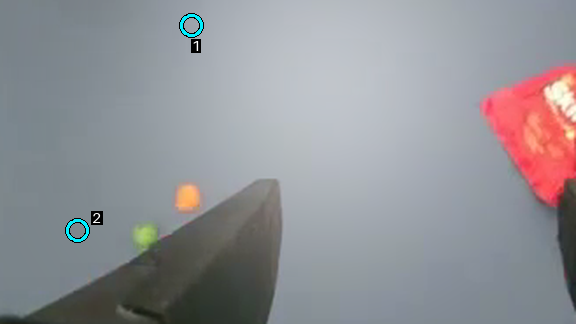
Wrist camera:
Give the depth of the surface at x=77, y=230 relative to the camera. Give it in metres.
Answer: roughly 0.362 m
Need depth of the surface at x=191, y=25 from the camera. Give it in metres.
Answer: roughly 0.415 m
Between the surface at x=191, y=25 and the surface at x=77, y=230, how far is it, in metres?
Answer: roughly 0.158 m
